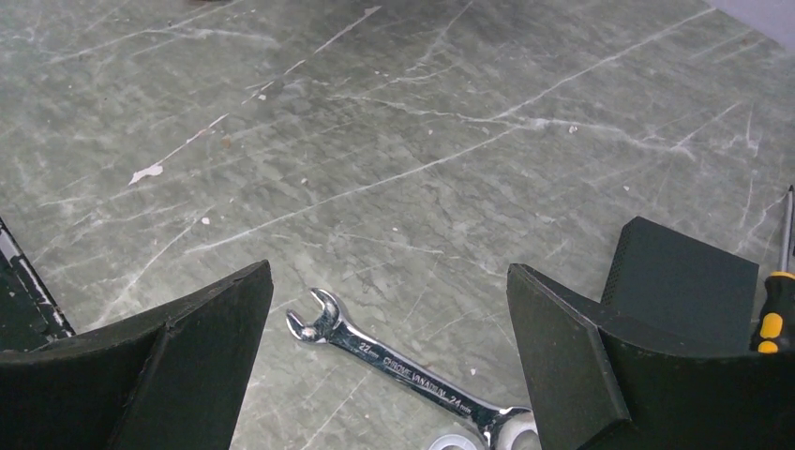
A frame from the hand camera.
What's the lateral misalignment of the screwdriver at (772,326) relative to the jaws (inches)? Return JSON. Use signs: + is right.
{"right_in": 11.3}
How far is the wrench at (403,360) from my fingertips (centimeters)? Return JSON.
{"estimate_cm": 18.9}
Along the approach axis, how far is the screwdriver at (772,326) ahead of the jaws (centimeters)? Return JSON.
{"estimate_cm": 5.7}
